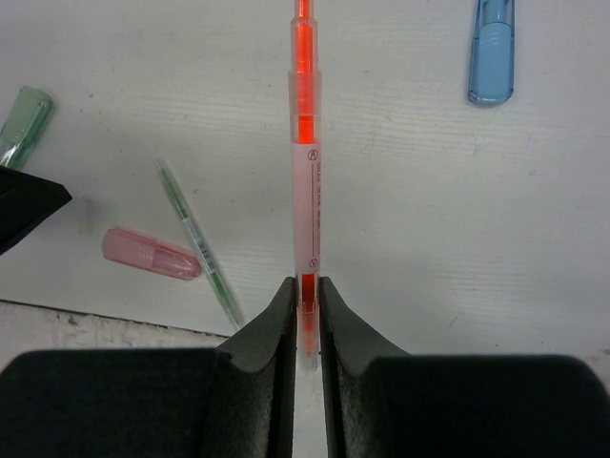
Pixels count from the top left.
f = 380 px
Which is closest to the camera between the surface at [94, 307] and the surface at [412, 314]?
the surface at [412, 314]
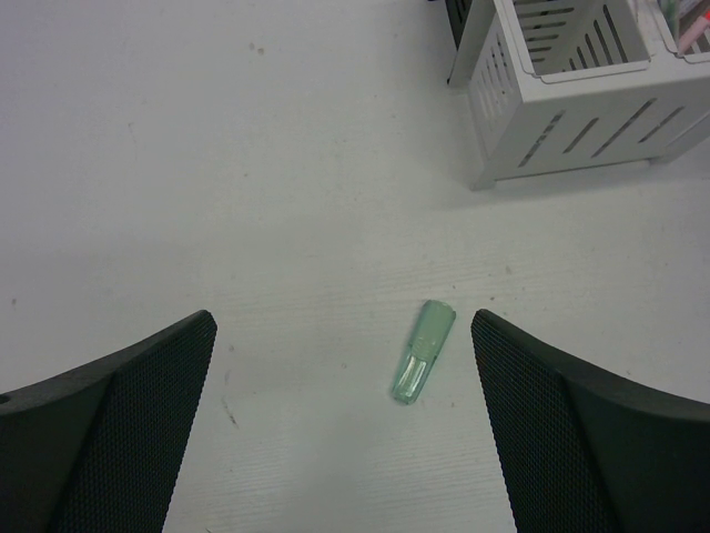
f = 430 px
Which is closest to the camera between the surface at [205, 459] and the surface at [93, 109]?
the surface at [205, 459]
